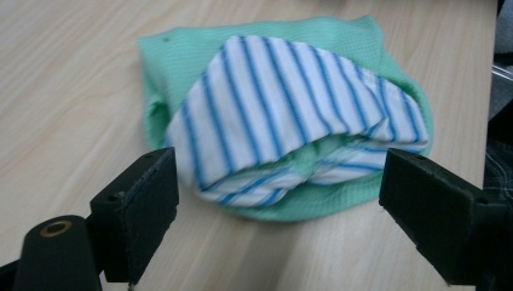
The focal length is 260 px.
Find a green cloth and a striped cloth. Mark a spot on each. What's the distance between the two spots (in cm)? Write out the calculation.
Green cloth: pixel (178, 51), depth ~ 14.9 cm
Striped cloth: pixel (282, 96), depth ~ 13.5 cm
Offset across the image ~ 6.4 cm
Depth offset = 14.9 - 13.5 = 1.4 cm
Distance = sqrt(offset across the image**2 + depth offset**2) = sqrt(6.4**2 + 1.4**2) = 6.6 cm
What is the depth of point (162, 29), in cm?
19.1
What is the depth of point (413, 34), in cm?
21.3
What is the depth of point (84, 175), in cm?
14.7
